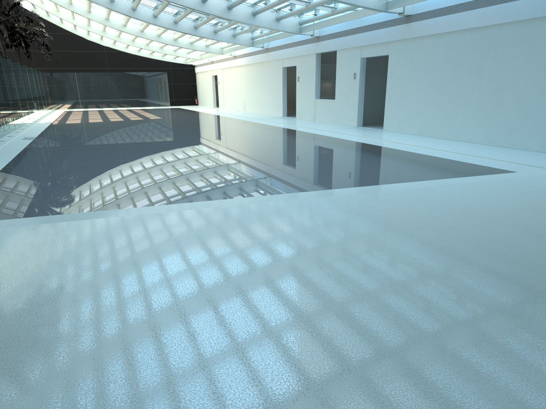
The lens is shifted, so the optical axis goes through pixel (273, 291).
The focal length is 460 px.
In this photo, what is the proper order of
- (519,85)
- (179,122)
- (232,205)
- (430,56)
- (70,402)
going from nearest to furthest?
(70,402) → (232,205) → (519,85) → (430,56) → (179,122)

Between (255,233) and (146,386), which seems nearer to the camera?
(146,386)

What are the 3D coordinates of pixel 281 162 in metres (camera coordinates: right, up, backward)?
(0.18, 2.66, -9.59)

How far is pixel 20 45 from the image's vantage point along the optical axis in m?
32.4

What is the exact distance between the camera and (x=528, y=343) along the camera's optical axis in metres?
2.67

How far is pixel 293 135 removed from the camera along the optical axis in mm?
14820

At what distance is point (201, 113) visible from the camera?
29.2 metres

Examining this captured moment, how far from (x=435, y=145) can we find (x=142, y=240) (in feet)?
30.4

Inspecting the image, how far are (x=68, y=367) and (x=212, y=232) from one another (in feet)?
8.45

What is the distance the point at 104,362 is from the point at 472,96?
1203 cm

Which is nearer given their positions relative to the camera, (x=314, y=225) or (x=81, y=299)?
(x=81, y=299)

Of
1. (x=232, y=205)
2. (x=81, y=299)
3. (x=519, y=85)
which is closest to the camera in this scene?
(x=81, y=299)

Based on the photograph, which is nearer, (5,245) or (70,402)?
(70,402)

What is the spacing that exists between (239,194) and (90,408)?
500cm

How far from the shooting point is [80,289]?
3.50m

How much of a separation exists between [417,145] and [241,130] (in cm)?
759

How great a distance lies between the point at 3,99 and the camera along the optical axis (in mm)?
16575

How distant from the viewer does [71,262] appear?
406cm

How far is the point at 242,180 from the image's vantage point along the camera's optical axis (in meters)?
7.78

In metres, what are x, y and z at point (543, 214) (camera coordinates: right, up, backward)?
(3.07, 0.86, -5.28)

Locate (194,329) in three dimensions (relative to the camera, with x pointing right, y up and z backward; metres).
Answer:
(-0.49, -0.24, -2.89)

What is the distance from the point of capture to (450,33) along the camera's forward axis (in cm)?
1200

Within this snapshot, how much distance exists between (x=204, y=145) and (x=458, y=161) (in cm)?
659
